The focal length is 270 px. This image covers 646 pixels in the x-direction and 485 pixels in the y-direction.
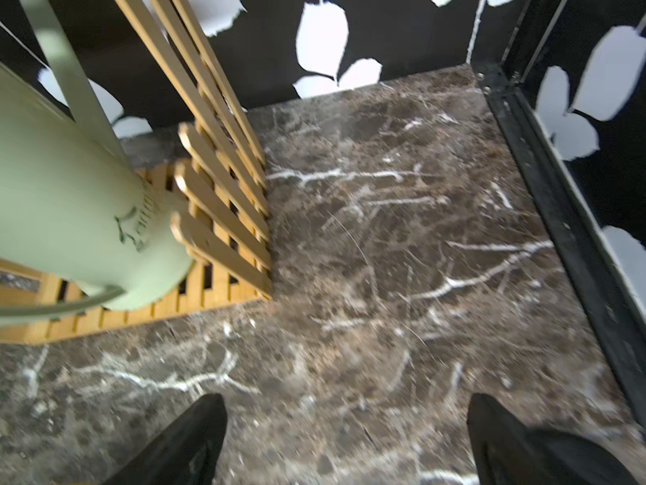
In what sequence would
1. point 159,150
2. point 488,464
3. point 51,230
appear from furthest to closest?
point 159,150 > point 51,230 > point 488,464

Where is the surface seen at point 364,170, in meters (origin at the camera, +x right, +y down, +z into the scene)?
(0.060, -0.093, 0.379)

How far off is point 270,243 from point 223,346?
0.125 m

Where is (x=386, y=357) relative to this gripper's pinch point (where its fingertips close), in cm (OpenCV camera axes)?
(6.2, 6.2, 19.0)

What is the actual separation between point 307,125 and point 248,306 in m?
0.268

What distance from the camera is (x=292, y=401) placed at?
0.933 ft

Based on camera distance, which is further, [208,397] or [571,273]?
[571,273]

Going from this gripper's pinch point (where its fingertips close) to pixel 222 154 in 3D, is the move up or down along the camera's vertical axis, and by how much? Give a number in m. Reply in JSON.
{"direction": "up", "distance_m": 0.132}

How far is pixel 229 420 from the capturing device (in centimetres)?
28.7

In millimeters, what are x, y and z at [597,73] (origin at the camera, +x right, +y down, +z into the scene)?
(339, -194, 314)

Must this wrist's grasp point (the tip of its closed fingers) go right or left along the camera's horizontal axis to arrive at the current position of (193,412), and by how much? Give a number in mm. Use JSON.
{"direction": "left", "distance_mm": 46}

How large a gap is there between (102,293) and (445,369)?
0.345 m

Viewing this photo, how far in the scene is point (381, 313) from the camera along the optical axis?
0.303m

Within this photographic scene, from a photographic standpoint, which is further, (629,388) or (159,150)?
(159,150)

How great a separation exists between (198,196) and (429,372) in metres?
0.264

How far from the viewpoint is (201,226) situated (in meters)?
0.208

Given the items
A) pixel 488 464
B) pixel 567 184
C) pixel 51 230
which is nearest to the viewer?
pixel 488 464

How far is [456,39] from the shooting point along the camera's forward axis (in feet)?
1.321

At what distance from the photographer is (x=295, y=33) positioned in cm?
38.0

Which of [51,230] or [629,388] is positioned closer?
[51,230]

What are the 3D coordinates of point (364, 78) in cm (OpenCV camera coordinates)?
(7.0, -24.8, 44.3)

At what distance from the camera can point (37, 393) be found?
33.2 centimetres

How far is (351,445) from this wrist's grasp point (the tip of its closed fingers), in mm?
214

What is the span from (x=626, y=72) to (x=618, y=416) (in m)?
0.339

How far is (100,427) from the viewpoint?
0.306 meters

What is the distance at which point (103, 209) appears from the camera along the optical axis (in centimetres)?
24.4
